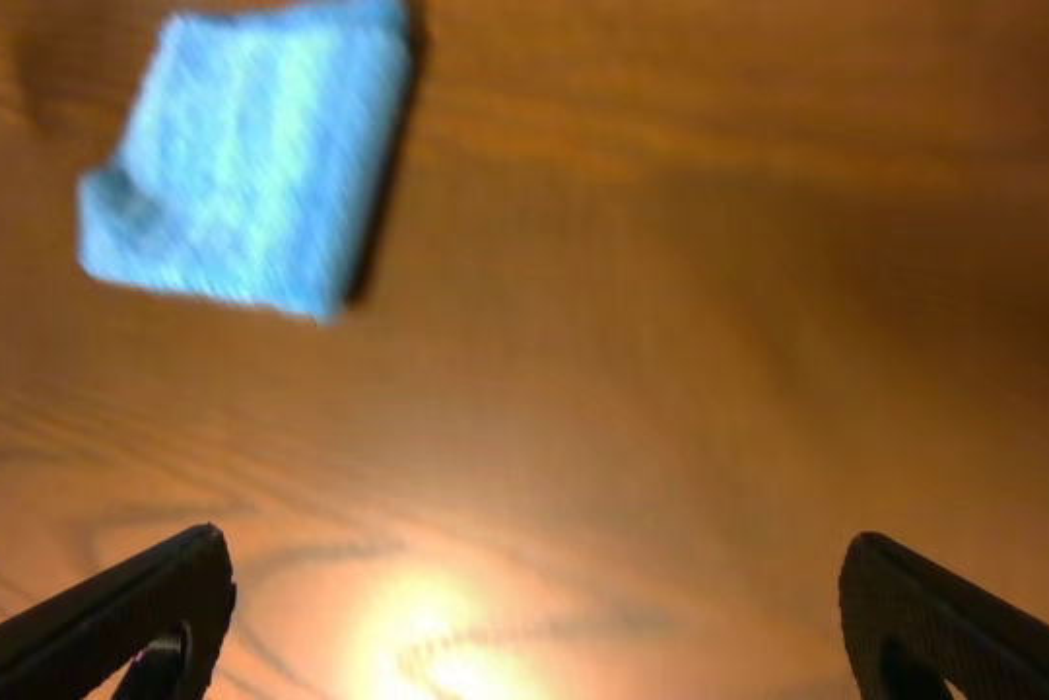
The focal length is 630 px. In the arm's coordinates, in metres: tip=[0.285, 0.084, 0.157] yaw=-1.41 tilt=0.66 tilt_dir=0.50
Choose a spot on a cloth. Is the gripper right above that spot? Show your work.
Cloth: pixel (230, 195)
Where the gripper would land: (633, 512)
Gap right in the picture: about -0.183 m
Gap up in the picture: about 0.141 m
Picture right, in the arm's axes = (cos(yaw), sin(yaw)) = (cos(-1.41), sin(-1.41)) = (0.160, -0.987)
Picture up, in the arm's axes = (-sin(yaw), cos(yaw)) = (0.987, 0.160)
Move = gap right * picture right + gap up * picture up = -0.183 * (0.160, -0.987) + 0.141 * (0.987, 0.160) = (0.110, 0.203) m
Target = tip + move = (0.285, 0.084) + (0.110, 0.203) = (0.395, 0.287) m
Distance to move = sqrt(0.110^2 + 0.203^2) = 0.231 m
Lined up (within 0.02 m)? 0.231 >= 0.02, so no
